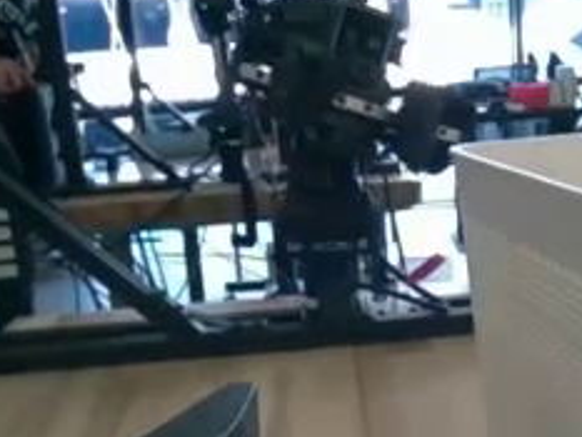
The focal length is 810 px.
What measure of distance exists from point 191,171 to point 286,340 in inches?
45.69

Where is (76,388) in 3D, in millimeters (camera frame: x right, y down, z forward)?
(-184, 148, 721)

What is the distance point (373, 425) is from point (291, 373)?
0.452 ft

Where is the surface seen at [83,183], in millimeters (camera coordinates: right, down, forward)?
(-487, -78, 2026)

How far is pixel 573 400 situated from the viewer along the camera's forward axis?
264 mm

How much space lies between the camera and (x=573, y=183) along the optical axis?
0.378 metres

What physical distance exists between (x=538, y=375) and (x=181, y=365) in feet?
1.655

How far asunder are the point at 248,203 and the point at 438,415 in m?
1.185

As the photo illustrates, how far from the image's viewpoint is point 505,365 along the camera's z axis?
328mm

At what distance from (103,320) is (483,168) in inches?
24.06

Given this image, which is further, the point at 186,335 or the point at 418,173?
the point at 186,335

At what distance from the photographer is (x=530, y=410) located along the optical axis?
1.013ft

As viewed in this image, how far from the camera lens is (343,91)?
60.0 cm

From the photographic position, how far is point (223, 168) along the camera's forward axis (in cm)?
183.1

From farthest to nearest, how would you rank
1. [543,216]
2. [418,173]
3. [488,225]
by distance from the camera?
[418,173]
[488,225]
[543,216]

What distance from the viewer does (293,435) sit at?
1.919 feet

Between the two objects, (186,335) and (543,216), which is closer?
(543,216)

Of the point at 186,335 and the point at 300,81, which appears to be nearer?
the point at 300,81

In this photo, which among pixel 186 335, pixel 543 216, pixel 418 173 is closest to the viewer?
pixel 543 216

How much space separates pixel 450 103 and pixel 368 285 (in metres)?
0.231

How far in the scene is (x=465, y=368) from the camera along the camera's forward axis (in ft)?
2.232

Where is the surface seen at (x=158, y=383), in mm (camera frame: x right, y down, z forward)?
(-113, 144, 716)

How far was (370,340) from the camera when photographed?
2.516 ft
